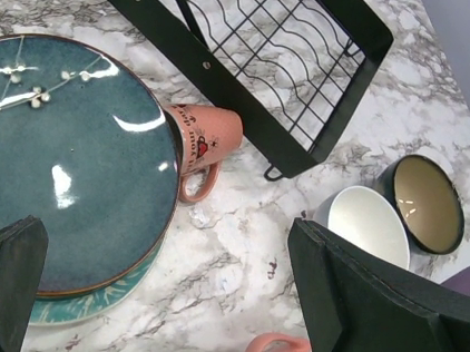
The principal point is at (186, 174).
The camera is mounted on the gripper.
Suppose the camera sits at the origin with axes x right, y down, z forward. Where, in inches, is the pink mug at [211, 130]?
(0.9, -1.6, 16.0)
